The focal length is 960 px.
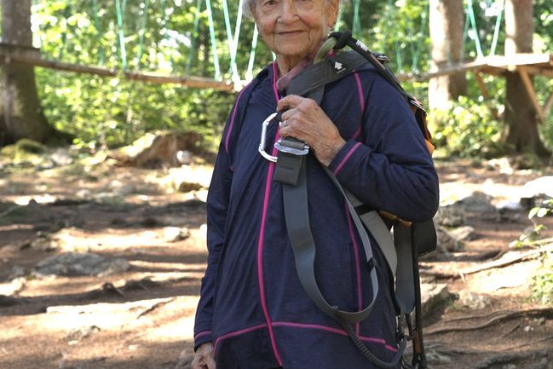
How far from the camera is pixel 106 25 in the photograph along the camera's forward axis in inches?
610

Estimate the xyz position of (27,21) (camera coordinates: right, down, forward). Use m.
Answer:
(-3.44, -2.25, 13.30)

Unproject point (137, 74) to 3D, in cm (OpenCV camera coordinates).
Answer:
(-143, -113, 989)

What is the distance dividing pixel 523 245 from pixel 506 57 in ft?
16.9

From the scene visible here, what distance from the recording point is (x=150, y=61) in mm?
13476

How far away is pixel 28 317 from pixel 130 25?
36.9 ft

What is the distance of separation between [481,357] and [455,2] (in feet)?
32.2

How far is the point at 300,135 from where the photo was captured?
1.76 m

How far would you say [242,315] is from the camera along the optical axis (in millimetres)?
1779

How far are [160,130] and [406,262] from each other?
39.8 ft

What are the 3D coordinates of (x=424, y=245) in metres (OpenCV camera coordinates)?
(0.29, 0.12, 1.90)

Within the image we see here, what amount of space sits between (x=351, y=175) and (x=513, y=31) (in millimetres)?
10845

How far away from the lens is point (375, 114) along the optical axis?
1790 millimetres

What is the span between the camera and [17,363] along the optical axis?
4.46m

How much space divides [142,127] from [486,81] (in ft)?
17.4

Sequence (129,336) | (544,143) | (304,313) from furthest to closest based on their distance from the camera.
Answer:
(544,143) > (129,336) > (304,313)

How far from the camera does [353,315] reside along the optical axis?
1.68 meters

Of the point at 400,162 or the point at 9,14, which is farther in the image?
the point at 9,14

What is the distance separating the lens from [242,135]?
1940 millimetres

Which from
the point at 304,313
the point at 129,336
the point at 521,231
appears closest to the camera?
the point at 304,313

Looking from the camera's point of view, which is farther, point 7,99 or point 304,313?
point 7,99

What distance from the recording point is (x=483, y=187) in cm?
927

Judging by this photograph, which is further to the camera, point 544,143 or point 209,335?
point 544,143
